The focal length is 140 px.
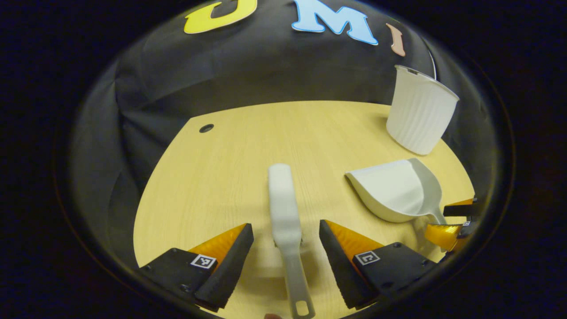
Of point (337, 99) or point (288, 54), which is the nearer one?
point (288, 54)

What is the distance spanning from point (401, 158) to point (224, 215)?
0.46 m

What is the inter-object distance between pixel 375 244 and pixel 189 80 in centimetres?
68.4

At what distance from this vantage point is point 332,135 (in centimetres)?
37.4

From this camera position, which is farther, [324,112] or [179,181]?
[324,112]

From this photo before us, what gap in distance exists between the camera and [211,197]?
10.24 inches

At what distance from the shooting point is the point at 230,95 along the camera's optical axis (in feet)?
1.57

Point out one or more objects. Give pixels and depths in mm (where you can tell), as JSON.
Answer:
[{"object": "dustpan", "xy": [396, 190]}, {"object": "small white broom", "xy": [283, 208]}, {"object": "wooden desktop", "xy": [248, 145], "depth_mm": 366}, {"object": "bin", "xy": [418, 115]}]

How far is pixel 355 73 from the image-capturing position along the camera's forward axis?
0.40 meters

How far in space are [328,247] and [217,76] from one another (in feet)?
1.99

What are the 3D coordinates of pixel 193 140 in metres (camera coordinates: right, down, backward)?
(-0.311, -0.082, -0.412)

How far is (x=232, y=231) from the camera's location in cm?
11.7

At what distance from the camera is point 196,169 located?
0.32 meters

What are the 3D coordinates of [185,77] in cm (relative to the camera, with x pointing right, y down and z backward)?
(-38.2, -36.8, -35.0)

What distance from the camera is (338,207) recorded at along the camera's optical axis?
22.5cm

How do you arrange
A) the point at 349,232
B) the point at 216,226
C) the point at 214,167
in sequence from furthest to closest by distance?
the point at 214,167
the point at 216,226
the point at 349,232

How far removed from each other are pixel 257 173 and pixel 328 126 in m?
0.27

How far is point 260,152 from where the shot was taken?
0.34 m
